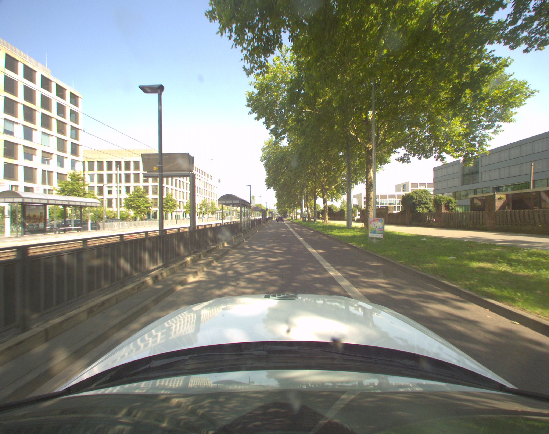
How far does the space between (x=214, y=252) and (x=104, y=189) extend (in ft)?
241

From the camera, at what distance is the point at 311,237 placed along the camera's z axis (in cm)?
1413

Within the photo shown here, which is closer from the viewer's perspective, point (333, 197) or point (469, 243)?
point (469, 243)

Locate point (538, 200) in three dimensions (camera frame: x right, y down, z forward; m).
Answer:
(16.55, -0.96, 13.08)

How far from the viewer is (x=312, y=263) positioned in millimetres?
6535

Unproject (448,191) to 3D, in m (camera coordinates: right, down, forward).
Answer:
(49.78, -7.05, 59.98)

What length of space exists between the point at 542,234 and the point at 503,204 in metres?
3.51

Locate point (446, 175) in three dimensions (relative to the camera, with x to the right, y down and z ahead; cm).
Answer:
(4957, -1164, 6062)

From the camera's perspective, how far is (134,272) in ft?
13.4

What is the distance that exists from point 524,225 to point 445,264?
42.7 feet

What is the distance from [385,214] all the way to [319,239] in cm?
2145

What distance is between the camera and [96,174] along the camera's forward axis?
203ft

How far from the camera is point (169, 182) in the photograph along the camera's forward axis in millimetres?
67530

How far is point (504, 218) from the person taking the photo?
13.9 metres

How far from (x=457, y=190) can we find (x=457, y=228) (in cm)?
5325

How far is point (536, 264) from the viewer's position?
5.30 meters

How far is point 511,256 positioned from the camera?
640 centimetres

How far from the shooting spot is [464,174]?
181 feet

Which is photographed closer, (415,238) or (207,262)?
(207,262)

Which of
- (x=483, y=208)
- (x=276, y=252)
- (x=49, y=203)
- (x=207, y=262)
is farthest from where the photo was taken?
(x=483, y=208)

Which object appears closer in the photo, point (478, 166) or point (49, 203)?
point (49, 203)

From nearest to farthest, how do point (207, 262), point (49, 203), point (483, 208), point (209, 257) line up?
point (207, 262), point (209, 257), point (49, 203), point (483, 208)

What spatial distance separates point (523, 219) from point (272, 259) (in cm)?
1654
